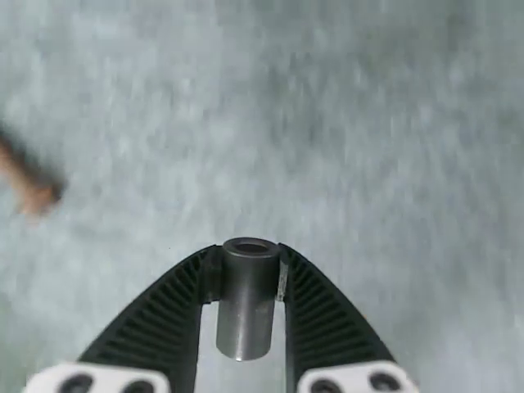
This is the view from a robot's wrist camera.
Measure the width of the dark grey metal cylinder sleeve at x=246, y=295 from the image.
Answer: around 1.8 cm
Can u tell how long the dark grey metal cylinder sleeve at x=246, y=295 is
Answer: around 4.0 cm
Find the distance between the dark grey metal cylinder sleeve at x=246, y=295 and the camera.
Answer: around 11.6 cm
